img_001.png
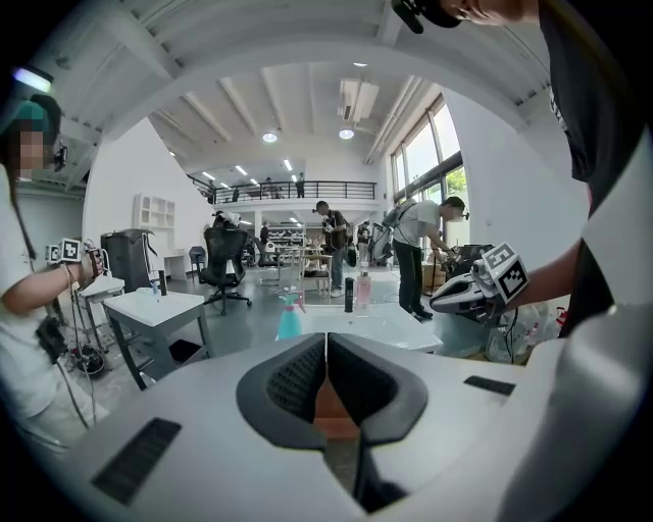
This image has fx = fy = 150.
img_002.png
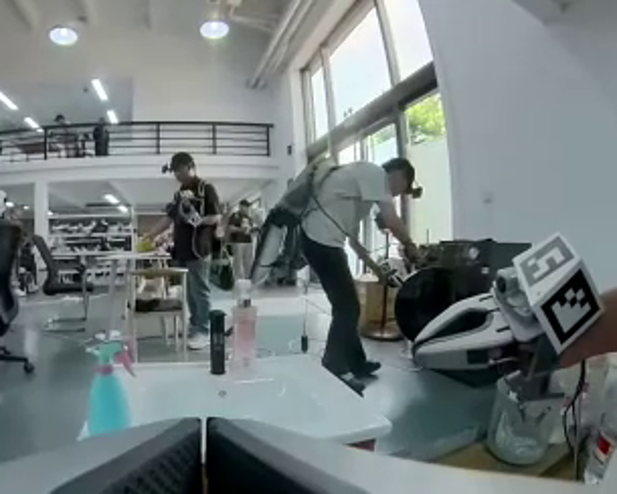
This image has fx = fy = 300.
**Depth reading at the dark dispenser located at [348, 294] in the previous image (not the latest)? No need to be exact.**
0.8 metres

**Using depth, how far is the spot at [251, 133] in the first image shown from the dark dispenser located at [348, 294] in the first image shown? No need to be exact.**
8.5 metres

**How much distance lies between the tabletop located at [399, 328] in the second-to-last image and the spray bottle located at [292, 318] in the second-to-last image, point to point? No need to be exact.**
0.5 metres

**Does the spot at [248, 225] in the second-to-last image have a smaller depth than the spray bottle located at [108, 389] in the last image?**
No

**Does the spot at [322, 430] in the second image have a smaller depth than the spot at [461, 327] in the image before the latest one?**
Yes

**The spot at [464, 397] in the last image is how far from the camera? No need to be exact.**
1.8 metres

